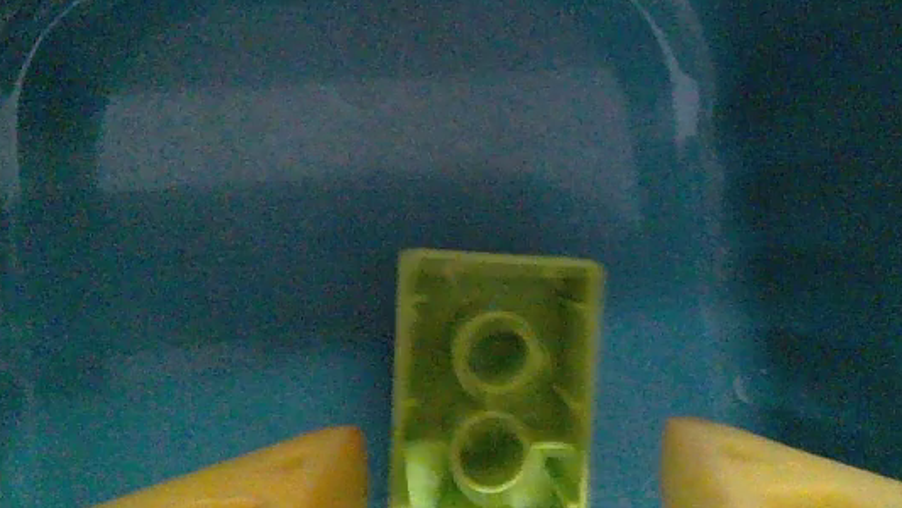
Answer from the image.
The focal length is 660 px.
The left/right gap between the gripper fingers and the long lime green plastic brick located at column 496, row 366 measures 0.3cm left.
In the eye-in-hand camera, the up/down gap between the gripper's aim and the long lime green plastic brick located at column 496, row 366 is 0.3cm up.
The along-axis distance from the fingertips to the long lime green plastic brick located at column 496, row 366 works out to 1.6cm.
